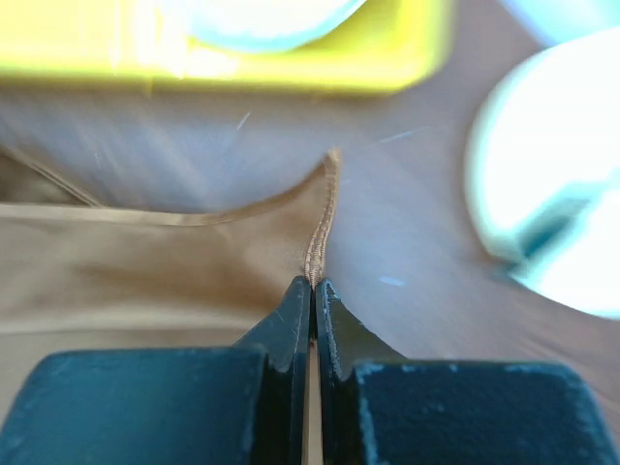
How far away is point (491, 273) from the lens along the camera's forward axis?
325 mm

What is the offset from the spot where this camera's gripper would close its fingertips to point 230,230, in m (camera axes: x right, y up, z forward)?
(-0.064, 0.024, 0.136)

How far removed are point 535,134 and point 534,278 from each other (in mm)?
120

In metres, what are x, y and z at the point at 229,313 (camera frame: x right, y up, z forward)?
(-0.068, -0.058, 0.293)

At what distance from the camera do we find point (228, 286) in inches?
11.35

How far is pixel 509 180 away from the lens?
1.024 feet

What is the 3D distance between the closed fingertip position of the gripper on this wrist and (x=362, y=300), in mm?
180

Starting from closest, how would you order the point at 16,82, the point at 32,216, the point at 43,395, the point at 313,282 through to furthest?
1. the point at 43,395
2. the point at 313,282
3. the point at 32,216
4. the point at 16,82

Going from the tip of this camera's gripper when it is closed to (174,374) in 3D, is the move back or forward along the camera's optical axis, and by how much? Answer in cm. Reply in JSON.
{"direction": "back", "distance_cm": 11.7}

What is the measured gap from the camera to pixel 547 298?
0.328m

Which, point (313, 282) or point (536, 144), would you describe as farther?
point (536, 144)

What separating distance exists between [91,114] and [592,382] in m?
0.484

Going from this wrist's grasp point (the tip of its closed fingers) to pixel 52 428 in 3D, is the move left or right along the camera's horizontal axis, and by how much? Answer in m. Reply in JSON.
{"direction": "left", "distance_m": 0.020}

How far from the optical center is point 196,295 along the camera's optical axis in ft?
0.959

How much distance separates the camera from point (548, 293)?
0.319 meters

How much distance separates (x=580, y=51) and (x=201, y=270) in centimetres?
34.5

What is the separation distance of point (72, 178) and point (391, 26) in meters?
0.283

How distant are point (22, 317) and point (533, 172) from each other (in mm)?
420

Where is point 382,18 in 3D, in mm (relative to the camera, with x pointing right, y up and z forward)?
(51, 173, 297)

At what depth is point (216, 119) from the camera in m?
0.309

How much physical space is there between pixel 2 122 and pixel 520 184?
16.70 inches

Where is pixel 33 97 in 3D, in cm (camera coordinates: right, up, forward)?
(-22.9, 11.4, 30.3)

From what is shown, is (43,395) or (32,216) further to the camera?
(32,216)

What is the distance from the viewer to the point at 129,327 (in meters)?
0.296

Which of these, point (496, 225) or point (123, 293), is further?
point (496, 225)

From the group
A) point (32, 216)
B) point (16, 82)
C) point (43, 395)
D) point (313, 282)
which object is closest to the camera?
point (43, 395)

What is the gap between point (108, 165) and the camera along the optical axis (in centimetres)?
30.7
